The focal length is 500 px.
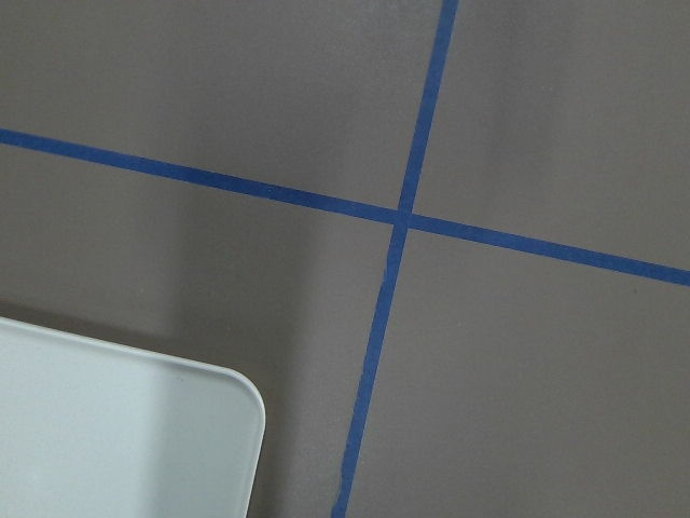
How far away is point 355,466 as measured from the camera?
1.149 feet

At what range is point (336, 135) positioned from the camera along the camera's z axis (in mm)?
338

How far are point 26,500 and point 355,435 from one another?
0.240 meters

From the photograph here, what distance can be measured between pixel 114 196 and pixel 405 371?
235 millimetres

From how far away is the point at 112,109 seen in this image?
0.340m

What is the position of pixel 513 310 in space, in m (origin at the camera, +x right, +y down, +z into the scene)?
(0.116, 0.036, 0.342)

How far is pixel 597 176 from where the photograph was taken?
336 millimetres

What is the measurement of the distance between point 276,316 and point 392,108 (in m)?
0.163

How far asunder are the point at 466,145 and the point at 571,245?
0.326 feet

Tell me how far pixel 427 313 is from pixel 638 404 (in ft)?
0.525

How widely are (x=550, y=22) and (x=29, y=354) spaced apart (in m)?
0.423

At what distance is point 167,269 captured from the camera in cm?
34.5

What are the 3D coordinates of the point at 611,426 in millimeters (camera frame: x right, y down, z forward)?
(186, 118, 345)

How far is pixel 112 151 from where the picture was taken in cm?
34.2

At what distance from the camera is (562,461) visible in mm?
347

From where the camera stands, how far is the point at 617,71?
0.332m

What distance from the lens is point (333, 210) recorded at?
0.341 meters

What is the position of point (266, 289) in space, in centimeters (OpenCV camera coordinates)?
(-5.4, 2.3, 34.5)
